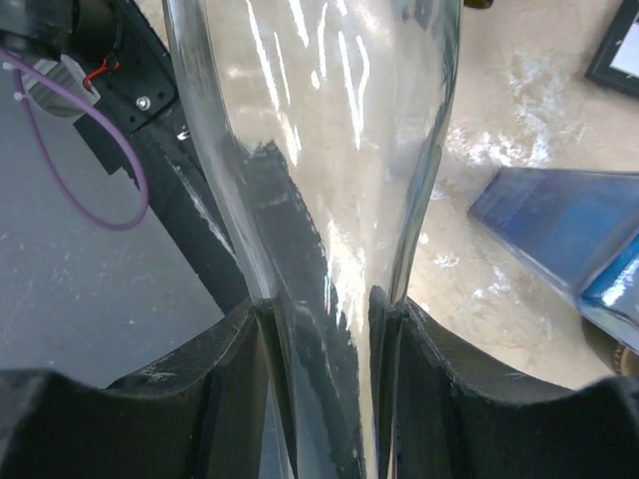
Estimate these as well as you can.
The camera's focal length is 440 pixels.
1. Is it the case that the spot at (152, 241) is closer to the camera than the spot at (574, 276)? Write 1 for yes and 0 for no.
0
2. How far into the scene is the spot at (195, 432), counting from the camera? Use millimeters. Roughly is fine.
Approximately 67 millimetres.
3. Please tell me the depth of the spot at (459, 323) as seen from the camera. Use millimeters. Roughly is fine.
Approximately 433 millimetres.
4. Range to the spot at (498, 127)? Use millimeters. Roughly is fine.
Approximately 395 millimetres.
